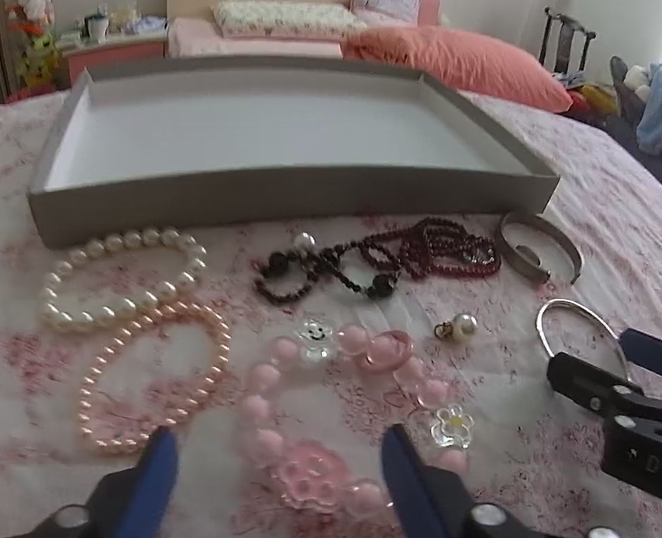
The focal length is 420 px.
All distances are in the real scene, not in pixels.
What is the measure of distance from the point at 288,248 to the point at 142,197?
0.076 m

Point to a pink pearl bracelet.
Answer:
(153, 385)

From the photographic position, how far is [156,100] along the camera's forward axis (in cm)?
32.0

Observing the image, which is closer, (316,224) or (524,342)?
(524,342)

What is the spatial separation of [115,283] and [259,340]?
0.240ft

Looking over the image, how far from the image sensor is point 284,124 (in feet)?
1.024

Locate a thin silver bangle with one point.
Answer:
(578, 324)

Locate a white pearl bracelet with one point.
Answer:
[119,283]

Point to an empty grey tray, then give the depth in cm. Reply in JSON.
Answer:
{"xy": [283, 207], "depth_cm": 21.7}

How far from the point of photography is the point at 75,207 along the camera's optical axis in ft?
0.560

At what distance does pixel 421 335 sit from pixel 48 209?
7.23 inches

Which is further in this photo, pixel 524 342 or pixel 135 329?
pixel 524 342

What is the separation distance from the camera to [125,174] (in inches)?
9.18

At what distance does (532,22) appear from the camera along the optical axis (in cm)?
247.9

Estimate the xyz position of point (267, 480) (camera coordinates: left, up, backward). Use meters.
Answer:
(0.020, -0.070, -0.126)

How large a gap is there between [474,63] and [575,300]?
3.956ft

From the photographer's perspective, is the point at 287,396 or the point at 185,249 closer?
the point at 287,396

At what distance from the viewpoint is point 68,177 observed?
22.4cm

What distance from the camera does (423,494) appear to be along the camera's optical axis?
0.268 feet

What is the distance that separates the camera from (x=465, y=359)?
0.591ft

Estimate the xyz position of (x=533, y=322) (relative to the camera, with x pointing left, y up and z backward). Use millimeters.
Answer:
(-110, -25, -207)
